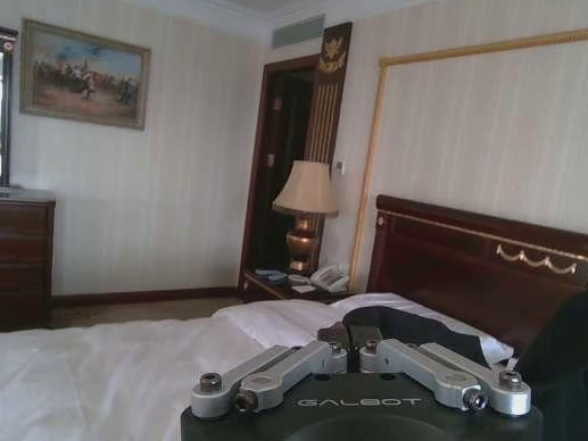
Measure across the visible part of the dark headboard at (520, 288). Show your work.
Actual span ≈ 53.1 cm
Endpoints: (510, 344), (533, 225)
Apparent span = √((533 - 510)² + (344 - 225)²) = 121 px
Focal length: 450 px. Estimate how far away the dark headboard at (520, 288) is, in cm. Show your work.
Depth = focal length · actual span / apparent span = 450 · 53.1 / 121 = 197.5 cm
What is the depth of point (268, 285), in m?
2.580
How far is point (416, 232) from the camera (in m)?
2.385
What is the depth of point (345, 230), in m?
2.932
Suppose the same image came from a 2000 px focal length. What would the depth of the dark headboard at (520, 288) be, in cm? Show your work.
Depth = focal length · actual span / apparent span = 2000 · 53.1 / 121 = 877.7 cm
